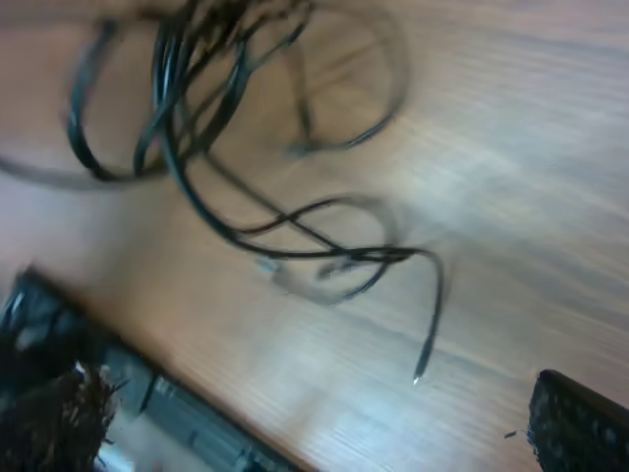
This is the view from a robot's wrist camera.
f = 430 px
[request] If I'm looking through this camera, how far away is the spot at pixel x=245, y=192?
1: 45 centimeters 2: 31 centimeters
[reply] 1
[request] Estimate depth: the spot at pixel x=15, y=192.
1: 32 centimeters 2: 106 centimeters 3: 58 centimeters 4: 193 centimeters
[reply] 3
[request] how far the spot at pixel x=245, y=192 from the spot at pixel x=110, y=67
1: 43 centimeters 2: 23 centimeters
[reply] 2
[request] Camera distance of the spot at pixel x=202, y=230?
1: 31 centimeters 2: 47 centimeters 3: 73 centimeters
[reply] 2
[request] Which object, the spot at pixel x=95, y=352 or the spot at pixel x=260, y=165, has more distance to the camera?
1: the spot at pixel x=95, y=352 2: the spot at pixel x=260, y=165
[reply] 1
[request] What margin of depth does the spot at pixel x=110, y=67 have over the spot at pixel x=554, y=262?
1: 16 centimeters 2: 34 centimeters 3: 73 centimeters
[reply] 1
